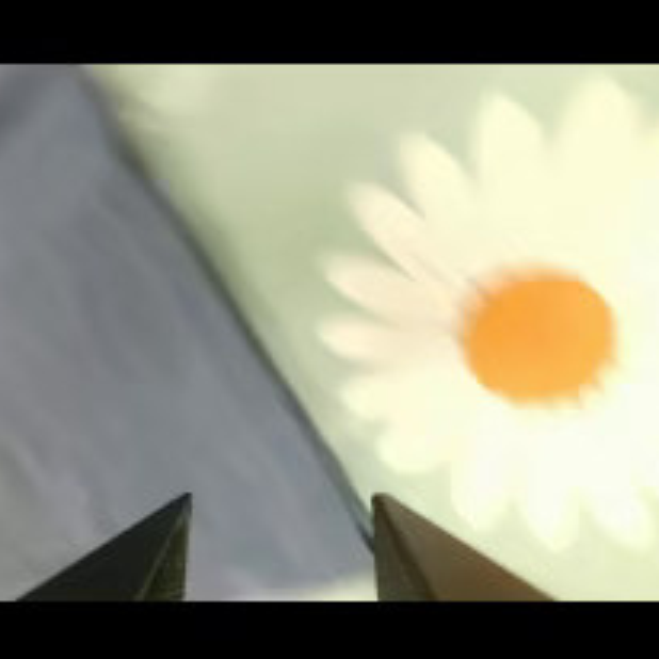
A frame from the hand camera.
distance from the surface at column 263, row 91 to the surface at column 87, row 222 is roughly 9.0 centimeters
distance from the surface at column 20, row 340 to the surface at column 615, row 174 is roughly 23.8 centimeters
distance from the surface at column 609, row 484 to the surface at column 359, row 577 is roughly 9.7 centimeters
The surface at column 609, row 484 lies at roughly 20.4 centimeters from the camera.
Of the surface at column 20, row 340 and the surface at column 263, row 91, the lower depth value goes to the surface at column 263, row 91.
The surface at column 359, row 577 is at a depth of 25.9 centimeters.
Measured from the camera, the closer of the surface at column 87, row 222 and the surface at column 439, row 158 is the surface at column 439, row 158.
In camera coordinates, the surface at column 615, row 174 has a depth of 17.9 centimeters.
